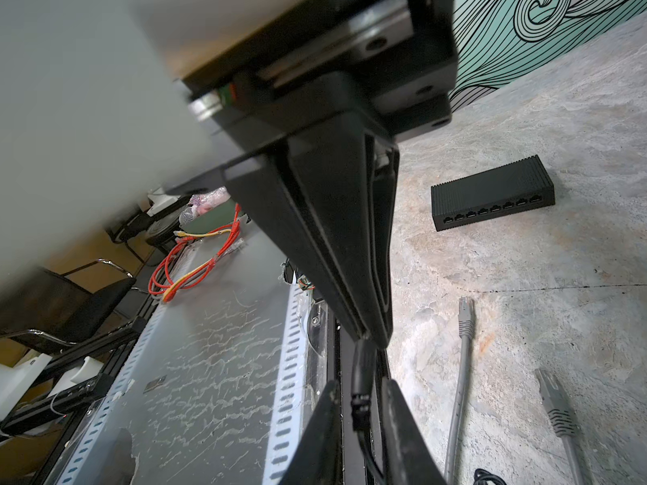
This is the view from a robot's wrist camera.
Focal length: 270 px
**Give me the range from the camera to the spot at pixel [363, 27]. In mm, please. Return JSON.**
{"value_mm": 66}

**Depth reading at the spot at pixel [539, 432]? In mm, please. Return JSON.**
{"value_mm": 182}

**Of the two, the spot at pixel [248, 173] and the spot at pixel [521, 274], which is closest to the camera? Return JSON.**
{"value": "spot at pixel [248, 173]"}

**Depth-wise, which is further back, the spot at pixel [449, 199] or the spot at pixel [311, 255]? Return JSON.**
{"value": "spot at pixel [449, 199]"}

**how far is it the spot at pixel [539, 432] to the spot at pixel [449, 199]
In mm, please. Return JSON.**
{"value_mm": 254}

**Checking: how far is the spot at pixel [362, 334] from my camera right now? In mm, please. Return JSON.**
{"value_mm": 103}

